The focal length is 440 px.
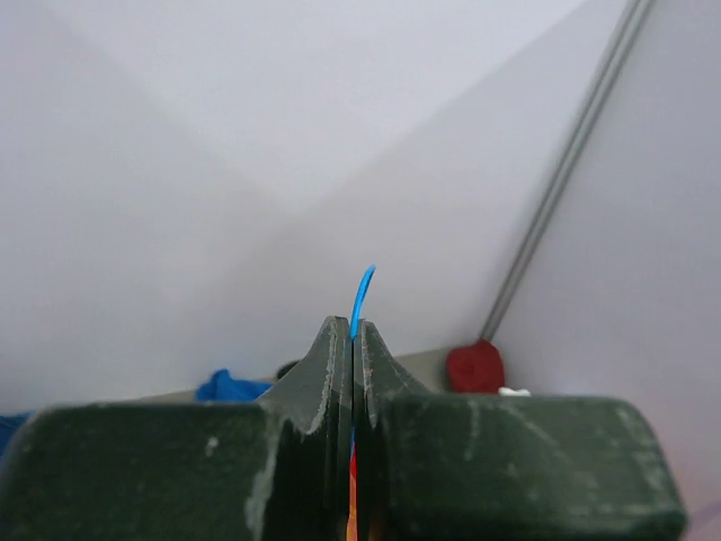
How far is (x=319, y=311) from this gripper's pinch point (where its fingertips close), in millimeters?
763

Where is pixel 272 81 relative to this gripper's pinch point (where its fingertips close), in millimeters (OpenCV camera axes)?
(-122, -287, 469)

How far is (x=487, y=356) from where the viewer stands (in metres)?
1.084

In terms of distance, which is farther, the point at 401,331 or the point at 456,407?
the point at 401,331

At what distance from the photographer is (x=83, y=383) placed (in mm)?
775

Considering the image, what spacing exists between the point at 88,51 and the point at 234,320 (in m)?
0.479

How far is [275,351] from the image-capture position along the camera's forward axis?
3.016 ft

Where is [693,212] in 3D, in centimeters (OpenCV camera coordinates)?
(54.6, -10.0, 72.0)

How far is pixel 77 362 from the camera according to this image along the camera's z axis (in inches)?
29.35

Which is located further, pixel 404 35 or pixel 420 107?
pixel 420 107

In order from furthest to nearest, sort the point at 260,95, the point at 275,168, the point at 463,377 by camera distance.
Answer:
1. the point at 463,377
2. the point at 275,168
3. the point at 260,95

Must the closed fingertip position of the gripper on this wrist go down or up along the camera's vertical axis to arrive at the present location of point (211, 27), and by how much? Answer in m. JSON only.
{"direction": "up", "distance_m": 0.327}

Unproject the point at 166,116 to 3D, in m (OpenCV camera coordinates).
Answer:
(-0.262, -0.210, 0.589)

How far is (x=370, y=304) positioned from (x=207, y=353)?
0.342 meters

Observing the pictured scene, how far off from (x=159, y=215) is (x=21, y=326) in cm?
27.5

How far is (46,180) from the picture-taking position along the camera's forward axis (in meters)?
0.574

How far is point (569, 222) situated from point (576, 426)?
100.2 centimetres

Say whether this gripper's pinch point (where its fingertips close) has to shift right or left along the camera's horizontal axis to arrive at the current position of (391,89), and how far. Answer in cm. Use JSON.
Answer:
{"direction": "right", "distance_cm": 5.1}

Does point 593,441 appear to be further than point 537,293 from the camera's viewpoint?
No

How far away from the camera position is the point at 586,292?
907mm

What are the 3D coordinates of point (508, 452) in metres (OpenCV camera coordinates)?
(0.011, 0.013, 0.032)

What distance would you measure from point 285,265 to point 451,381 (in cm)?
47.5

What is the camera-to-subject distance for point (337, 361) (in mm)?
100

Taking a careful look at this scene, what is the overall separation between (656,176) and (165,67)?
80.1 centimetres

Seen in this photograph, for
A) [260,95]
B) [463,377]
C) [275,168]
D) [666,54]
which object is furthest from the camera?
[463,377]

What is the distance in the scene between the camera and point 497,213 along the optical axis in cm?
95.2

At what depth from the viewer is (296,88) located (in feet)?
2.091
